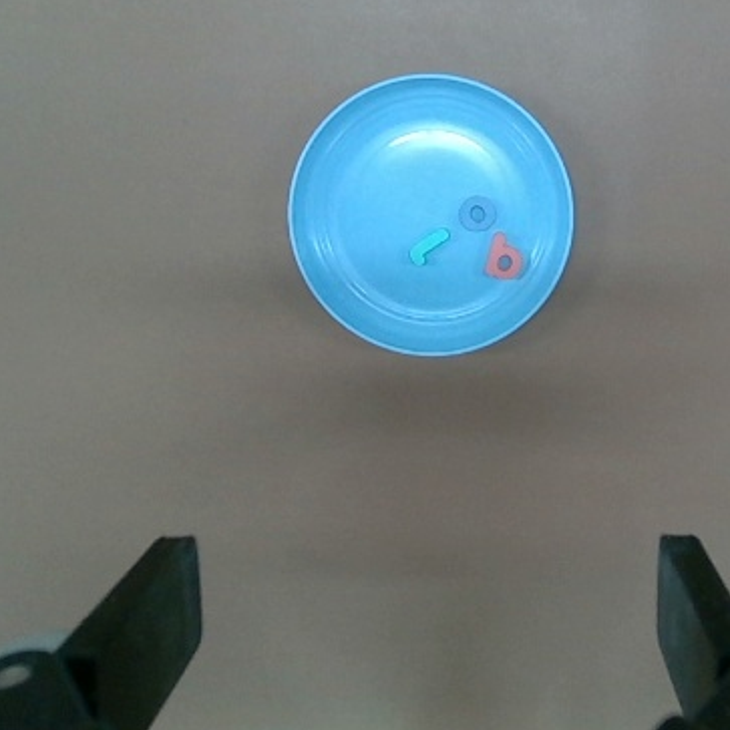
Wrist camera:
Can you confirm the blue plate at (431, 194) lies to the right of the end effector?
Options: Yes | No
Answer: No
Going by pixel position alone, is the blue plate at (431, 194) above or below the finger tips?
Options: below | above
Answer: above
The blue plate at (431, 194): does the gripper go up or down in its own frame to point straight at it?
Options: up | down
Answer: up
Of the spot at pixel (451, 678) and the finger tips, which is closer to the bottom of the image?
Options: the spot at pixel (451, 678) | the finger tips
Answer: the spot at pixel (451, 678)
